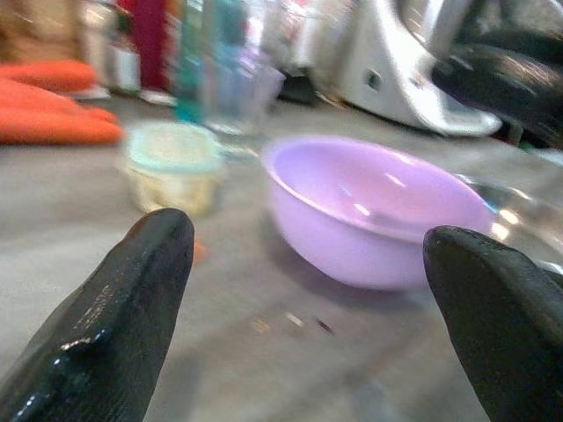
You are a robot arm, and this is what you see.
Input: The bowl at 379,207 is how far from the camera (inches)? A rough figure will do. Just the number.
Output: 11
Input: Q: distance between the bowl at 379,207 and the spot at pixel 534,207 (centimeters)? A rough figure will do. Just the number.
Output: 23
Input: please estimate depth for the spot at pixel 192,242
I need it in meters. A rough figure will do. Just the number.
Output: 0.10
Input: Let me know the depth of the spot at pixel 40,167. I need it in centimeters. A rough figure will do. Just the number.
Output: 29
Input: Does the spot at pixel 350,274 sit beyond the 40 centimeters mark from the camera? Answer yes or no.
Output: No
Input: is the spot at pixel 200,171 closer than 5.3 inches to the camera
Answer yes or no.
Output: No
